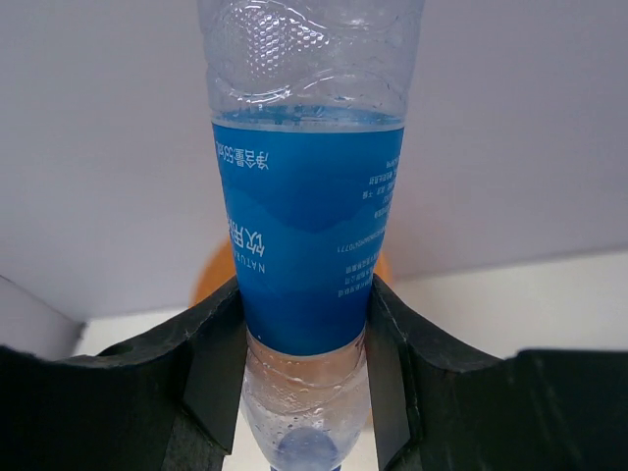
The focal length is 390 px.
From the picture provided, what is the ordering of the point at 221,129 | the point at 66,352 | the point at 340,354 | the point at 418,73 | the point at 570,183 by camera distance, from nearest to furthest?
the point at 221,129 → the point at 340,354 → the point at 418,73 → the point at 570,183 → the point at 66,352

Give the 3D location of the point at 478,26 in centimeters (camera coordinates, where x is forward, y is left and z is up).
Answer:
(30.8, -12.6, 16.7)

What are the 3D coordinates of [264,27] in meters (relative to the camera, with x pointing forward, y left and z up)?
(0.086, 0.013, 0.046)

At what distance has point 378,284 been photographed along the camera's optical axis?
0.417ft

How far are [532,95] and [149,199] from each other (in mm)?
452

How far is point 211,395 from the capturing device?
0.091m

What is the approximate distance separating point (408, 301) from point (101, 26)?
1.731ft

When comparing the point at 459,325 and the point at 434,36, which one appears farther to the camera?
the point at 459,325

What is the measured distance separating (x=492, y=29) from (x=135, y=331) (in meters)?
0.787

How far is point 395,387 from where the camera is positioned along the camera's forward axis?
7.5cm

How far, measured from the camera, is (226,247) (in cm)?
46.8

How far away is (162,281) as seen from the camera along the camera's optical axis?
66.9 centimetres

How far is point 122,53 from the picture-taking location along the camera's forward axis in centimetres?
34.5

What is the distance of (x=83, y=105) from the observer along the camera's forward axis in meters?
0.390

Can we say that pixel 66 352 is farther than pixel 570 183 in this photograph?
Yes

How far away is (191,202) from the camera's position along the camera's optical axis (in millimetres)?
499

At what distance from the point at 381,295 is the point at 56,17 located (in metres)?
0.382

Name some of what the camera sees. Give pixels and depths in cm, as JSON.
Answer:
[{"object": "bin", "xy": [205, 280], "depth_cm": 46.2}, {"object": "bottle", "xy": [308, 244], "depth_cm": 9.9}]
